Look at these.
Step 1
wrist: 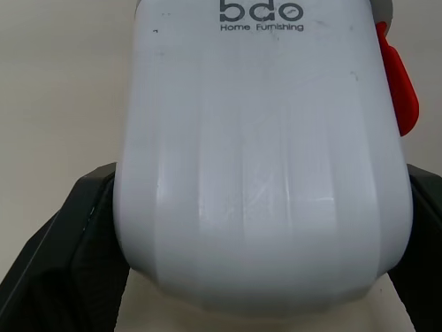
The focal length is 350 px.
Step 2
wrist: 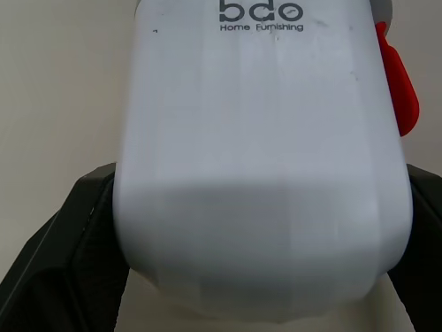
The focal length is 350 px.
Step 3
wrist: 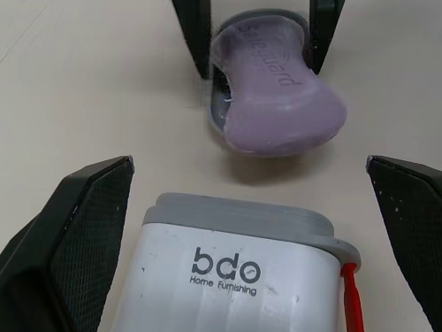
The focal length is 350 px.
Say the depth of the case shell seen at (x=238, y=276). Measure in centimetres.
About 10.0cm
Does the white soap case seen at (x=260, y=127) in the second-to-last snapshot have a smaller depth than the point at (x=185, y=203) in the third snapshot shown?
Yes
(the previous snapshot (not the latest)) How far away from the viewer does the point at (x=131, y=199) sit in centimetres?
About 6.5cm
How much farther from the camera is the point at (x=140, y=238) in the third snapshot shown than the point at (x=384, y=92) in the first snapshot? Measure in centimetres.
3.6cm
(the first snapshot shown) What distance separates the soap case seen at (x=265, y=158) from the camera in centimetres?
About 6.7cm
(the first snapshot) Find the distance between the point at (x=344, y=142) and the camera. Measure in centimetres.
About 6.8cm
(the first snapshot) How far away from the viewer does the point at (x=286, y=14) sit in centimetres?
About 8.0cm
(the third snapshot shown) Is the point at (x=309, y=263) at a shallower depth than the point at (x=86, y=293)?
No
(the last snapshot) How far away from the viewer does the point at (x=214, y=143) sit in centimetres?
About 17.2cm
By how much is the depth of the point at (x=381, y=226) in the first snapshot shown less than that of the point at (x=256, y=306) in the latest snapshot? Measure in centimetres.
3.3cm
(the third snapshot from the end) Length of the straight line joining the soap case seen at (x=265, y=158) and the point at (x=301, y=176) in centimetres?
About 0.8cm
